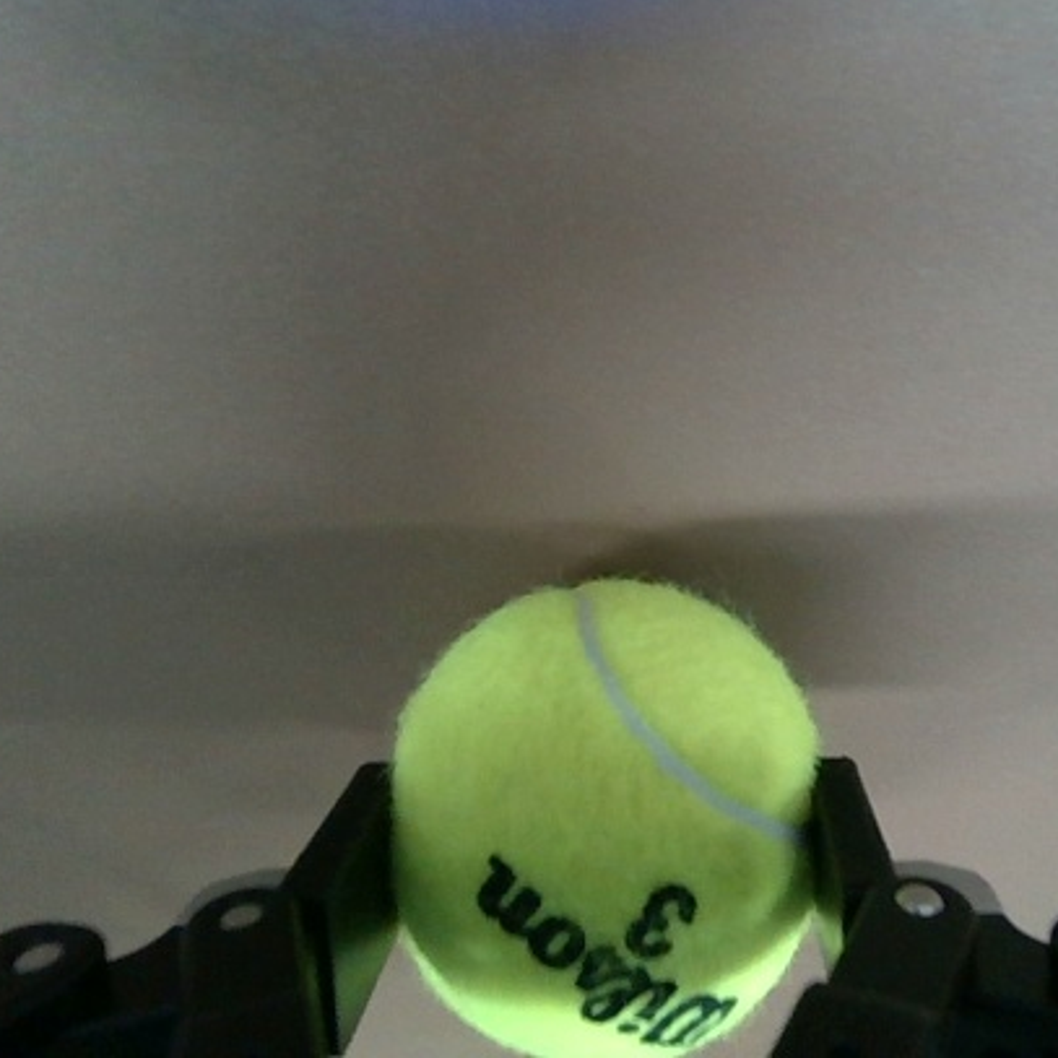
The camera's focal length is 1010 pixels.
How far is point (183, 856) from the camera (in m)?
0.195
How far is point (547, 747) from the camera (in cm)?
12.2
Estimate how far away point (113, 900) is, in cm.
20.1
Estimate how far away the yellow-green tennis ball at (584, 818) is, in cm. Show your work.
Actual span ~ 5.4 cm
Edges: (393, 818), (807, 818)
Span in pixels = 807 - 393 = 414 px
Depth = focal length * actual span / span in pixels = 1010 * 5.4 / 414 = 13.2 cm
